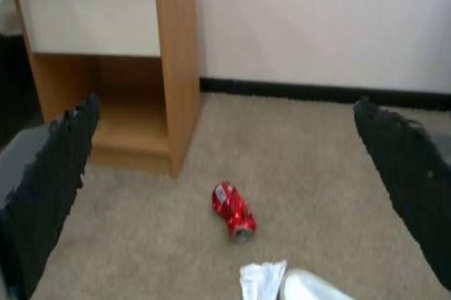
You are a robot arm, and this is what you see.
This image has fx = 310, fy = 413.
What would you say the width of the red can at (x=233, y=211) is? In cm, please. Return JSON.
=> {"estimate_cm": 6.5}
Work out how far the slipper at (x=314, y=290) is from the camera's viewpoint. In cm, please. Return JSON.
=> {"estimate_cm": 57.2}
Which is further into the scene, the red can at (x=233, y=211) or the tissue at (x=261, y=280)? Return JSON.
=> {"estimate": "red can"}
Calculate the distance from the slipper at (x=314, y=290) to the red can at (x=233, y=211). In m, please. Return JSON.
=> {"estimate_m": 0.213}
